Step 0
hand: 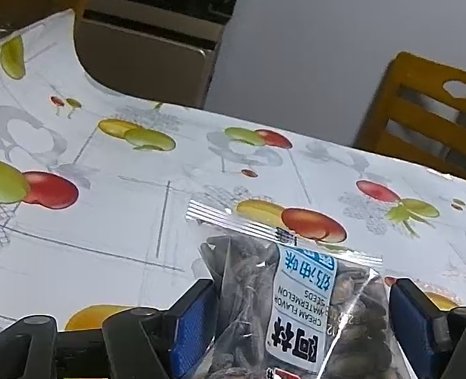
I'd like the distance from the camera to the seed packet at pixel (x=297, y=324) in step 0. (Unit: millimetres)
I'd estimate 142 mm.
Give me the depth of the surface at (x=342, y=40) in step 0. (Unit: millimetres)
Its depth is about 1392 mm.
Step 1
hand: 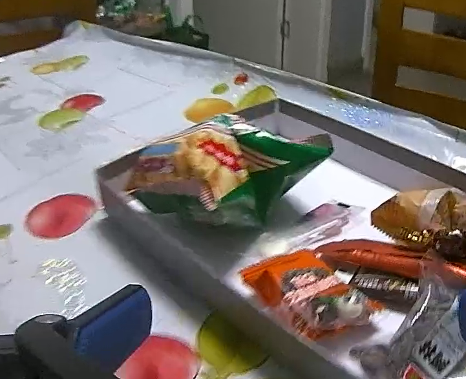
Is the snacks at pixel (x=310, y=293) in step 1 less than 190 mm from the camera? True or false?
False.
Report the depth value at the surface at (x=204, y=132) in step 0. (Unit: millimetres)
Somewhere near 579 mm.
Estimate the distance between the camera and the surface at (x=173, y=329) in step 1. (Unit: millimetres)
It's roughly 277 mm from the lens.
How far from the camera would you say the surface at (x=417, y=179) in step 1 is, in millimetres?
361 mm or so.
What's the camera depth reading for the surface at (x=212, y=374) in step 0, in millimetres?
Roughly 124 mm.
